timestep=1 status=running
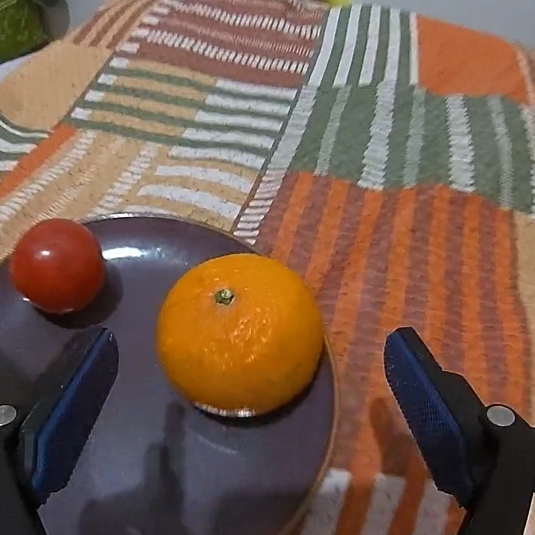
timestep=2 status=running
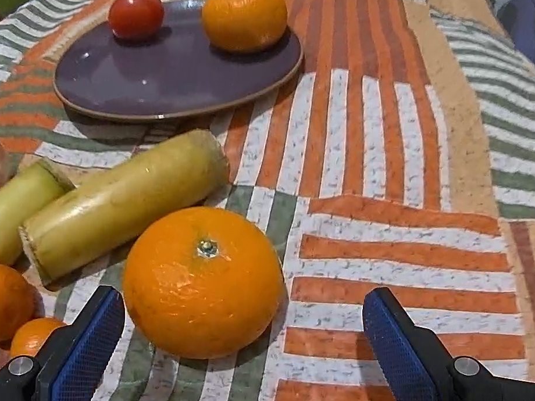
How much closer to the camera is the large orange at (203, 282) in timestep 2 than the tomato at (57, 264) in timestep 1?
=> 1.9 in
